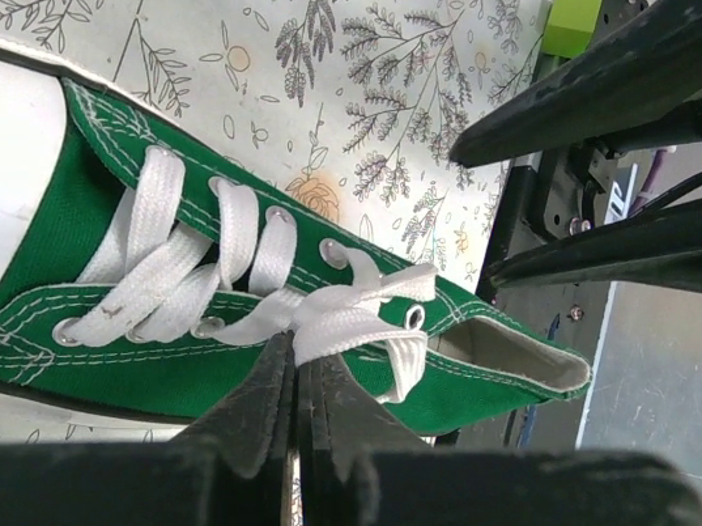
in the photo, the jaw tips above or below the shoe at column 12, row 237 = Below.
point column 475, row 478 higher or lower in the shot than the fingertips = Lower.
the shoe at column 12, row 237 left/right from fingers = Left by 7 centimetres.
